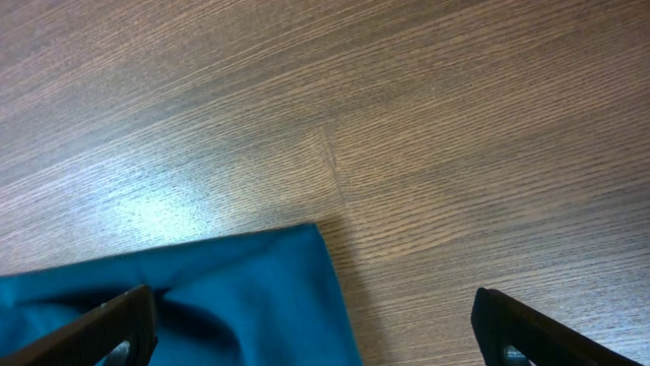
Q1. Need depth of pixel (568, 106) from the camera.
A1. 20.1 cm

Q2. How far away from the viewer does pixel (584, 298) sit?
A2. 20.4 cm

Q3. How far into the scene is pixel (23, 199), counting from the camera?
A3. 28.1 cm

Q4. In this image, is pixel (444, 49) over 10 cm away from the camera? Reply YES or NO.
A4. YES

